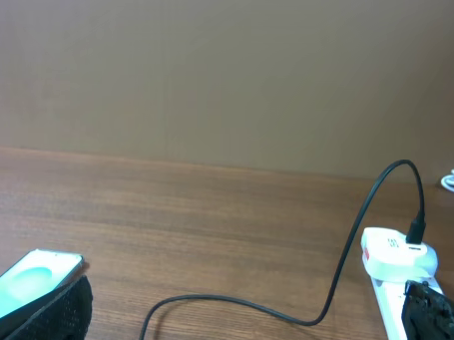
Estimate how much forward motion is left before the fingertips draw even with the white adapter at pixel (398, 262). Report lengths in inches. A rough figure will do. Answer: ~8 in.
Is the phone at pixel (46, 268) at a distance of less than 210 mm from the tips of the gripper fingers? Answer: No.
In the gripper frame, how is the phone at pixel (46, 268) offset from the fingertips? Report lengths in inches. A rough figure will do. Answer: Left 9 in, then down 7 in, then forward 8 in.
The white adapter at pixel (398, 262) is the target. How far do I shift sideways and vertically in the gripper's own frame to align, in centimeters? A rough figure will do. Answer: Right 15 cm, then down 14 cm.
